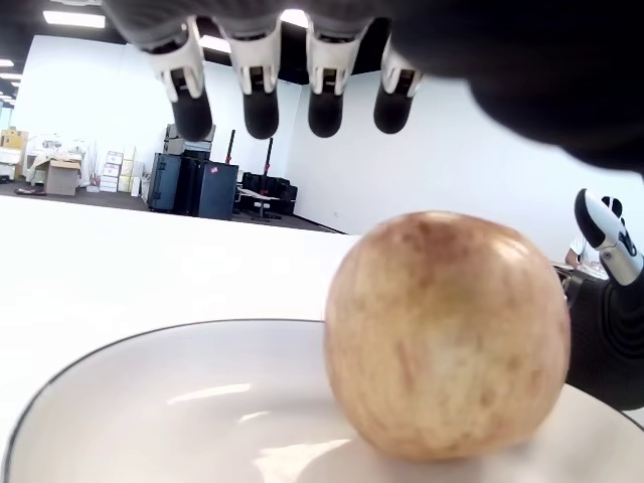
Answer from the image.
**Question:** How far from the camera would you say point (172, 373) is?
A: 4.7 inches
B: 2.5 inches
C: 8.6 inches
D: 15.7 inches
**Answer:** A

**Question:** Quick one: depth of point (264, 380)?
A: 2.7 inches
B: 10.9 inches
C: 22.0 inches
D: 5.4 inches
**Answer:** D

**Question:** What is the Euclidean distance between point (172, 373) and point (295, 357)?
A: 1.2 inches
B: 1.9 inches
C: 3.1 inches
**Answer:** B

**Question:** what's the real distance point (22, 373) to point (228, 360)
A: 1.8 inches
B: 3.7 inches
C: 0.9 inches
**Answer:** B

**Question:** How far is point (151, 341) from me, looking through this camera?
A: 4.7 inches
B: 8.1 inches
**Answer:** A

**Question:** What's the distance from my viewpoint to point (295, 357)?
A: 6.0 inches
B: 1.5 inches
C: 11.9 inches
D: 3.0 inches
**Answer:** A

